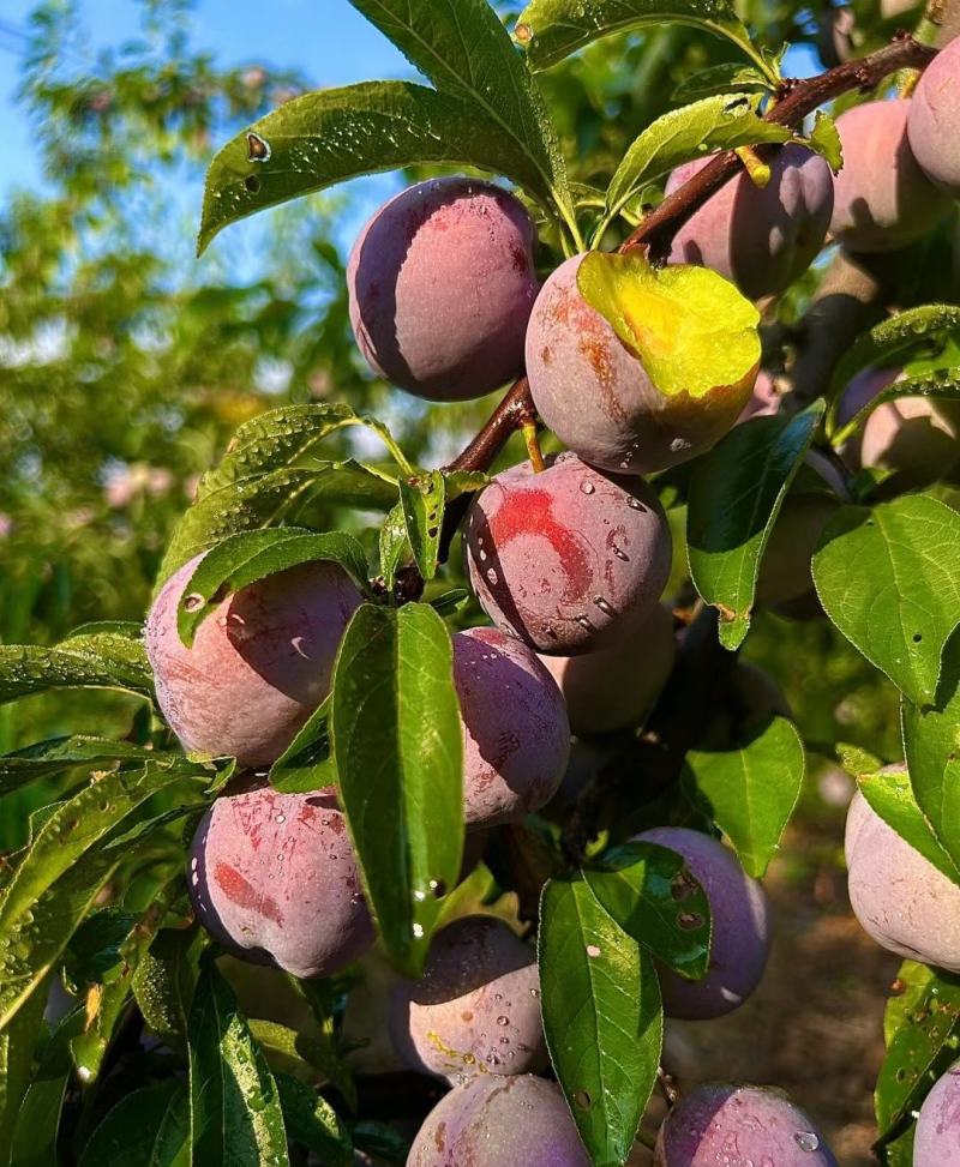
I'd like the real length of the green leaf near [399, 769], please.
2.9 inches.

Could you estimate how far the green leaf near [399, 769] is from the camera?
13.5 inches.

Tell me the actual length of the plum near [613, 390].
2.0 inches.

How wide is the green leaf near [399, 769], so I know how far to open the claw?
1.0 inches.

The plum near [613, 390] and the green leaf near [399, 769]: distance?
4.3 inches.

